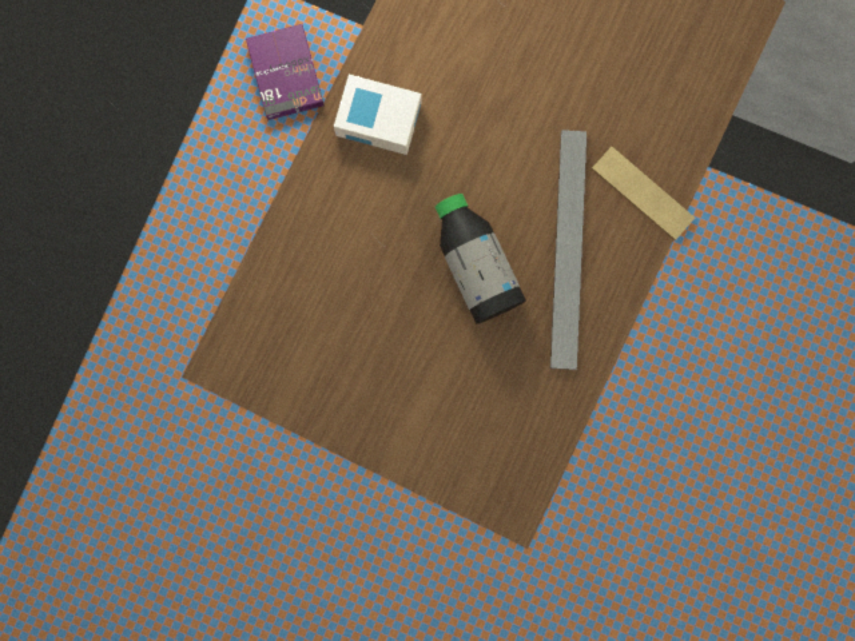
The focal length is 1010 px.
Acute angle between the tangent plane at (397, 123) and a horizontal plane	0 deg
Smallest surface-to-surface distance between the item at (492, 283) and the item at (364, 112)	65mm
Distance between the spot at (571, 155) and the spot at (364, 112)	210mm
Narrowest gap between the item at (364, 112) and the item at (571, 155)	143mm
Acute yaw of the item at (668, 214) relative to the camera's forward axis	53 deg
